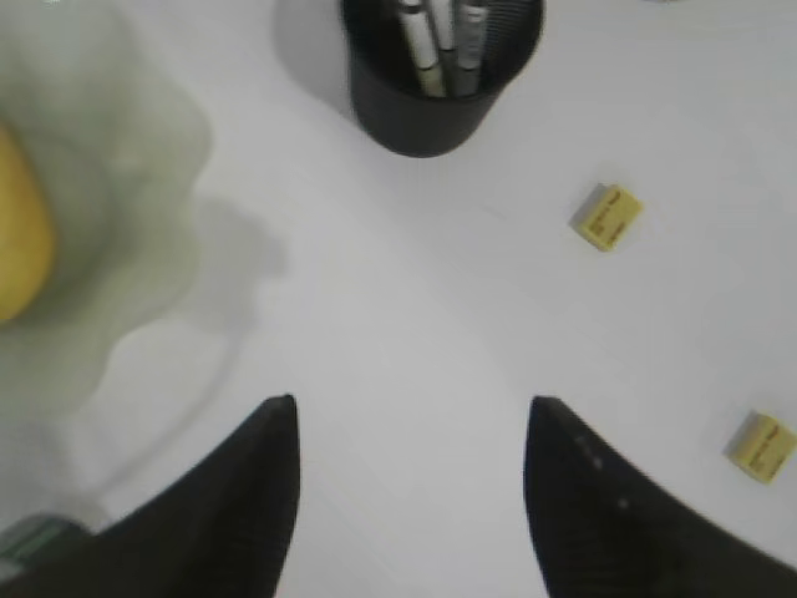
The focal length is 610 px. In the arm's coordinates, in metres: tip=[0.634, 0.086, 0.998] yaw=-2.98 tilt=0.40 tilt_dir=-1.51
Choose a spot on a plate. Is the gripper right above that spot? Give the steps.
Plate: pixel (112, 188)
Going straight down, the gripper lands at: (387, 352)
Offset right in the image ≈ -0.147 m
Offset up in the image ≈ 0.088 m
Image right, in the arm's axes = (cos(yaw), sin(yaw)) = (cos(-2.98), sin(-2.98)) = (-0.987, -0.161)
Image up, in the arm's axes = (-sin(yaw), cos(yaw)) = (0.161, -0.987)
Move = offset right × image right + offset up × image up = -0.147 × (-0.987, -0.161) + 0.088 × (0.161, -0.987) = (0.159, -0.063) m
Target = tip + move = (0.634, 0.086) + (0.159, -0.063) = (0.793, 0.023) m
Length of the move = √(0.159² + (-0.063)²) = 0.171 m
Lined up (within 0.02 m)? 0.171 ≥ 0.02, so no
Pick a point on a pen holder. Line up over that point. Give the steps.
Pen holder: pixel (443, 86)
Going straight down, the gripper lands at: (387, 352)
Offset right in the image ≈ 0.025 m
Offset up in the image ≈ 0.137 m
Image right, in the arm's axes = (cos(yaw), sin(yaw)) = (cos(-2.98), sin(-2.98)) = (-0.987, -0.161)
Image up, in the arm's axes = (-sin(yaw), cos(yaw)) = (0.161, -0.987)
Move = offset right × image right + offset up × image up = 0.025 × (-0.987, -0.161) + 0.137 × (0.161, -0.987) = (-0.003, -0.139) m
Target = tip + move = (0.634, 0.086) + (-0.003, -0.139) = (0.631, -0.053) m
Length of the move = √((-0.003)² + (-0.139)²) = 0.139 m
Lined up before moving (within 0.02 m)? 0.139 ≥ 0.02, so no
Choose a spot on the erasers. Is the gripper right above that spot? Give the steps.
Erasers: pixel (605, 214)
Going straight down, the gripper lands at: (387, 352)
Offset right in the image ≈ 0.119 m
Offset up in the image ≈ 0.078 m
Image right, in the arm's axes = (cos(yaw), sin(yaw)) = (cos(-2.98), sin(-2.98)) = (-0.987, -0.161)
Image up, in the arm's axes = (-sin(yaw), cos(yaw)) = (0.161, -0.987)
Move = offset right × image right + offset up × image up = 0.119 × (-0.987, -0.161) + 0.078 × (0.161, -0.987) = (-0.105, -0.096) m
Target = tip + move = (0.634, 0.086) + (-0.105, -0.096) = (0.529, -0.010) m
Length of the move = √((-0.105)² + (-0.096)²) = 0.142 m
Lined up (within 0.02 m)? 0.142 ≥ 0.02, so no
